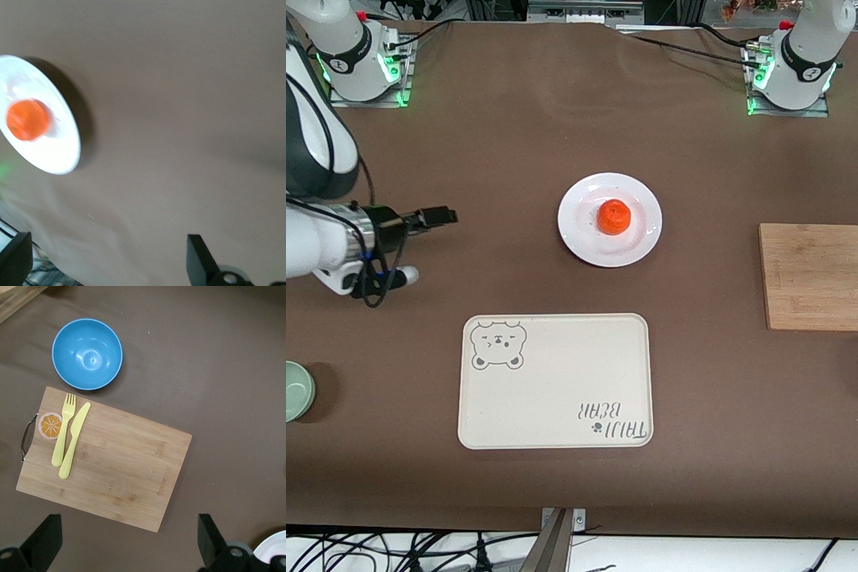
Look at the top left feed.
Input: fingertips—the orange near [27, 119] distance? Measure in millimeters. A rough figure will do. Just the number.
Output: 323
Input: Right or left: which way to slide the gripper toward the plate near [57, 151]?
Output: left
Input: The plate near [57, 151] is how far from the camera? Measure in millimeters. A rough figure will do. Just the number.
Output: 489
